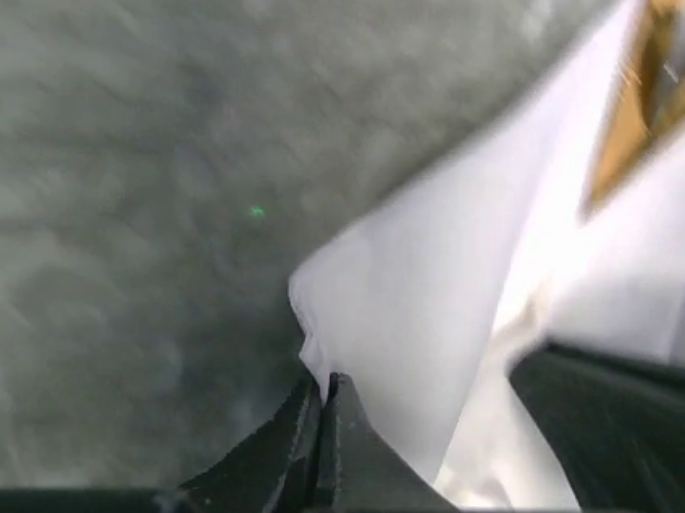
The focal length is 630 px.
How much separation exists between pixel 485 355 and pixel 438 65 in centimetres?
8.2

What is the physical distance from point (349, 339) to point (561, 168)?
0.08m

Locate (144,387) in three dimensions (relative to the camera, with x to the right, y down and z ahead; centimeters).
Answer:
(-4.2, 2.8, 13.4)

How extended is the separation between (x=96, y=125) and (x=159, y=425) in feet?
0.21

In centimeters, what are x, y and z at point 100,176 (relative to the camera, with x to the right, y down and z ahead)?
(-4.4, -1.5, 11.8)

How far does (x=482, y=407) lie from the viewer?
18.7 centimetres

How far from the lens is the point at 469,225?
166 millimetres

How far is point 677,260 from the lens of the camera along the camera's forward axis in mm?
212

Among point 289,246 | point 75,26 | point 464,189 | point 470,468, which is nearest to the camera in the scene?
point 75,26

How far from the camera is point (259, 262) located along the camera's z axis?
0.460 ft

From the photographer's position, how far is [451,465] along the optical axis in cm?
18.7

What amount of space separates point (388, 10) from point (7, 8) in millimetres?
74

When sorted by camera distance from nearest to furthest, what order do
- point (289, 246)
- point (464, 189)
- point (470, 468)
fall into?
point (289, 246) < point (464, 189) < point (470, 468)

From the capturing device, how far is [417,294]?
0.16 meters

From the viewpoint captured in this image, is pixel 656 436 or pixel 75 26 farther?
pixel 656 436

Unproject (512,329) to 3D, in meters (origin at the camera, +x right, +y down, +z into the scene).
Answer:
(0.050, 0.022, 0.185)

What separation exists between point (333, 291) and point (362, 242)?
0.01m

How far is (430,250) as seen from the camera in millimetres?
163

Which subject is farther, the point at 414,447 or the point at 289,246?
the point at 414,447

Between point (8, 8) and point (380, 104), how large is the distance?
0.07 m

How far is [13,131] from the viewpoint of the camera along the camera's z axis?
0.11 m

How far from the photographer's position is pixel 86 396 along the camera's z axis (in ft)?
0.42

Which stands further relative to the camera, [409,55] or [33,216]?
[409,55]
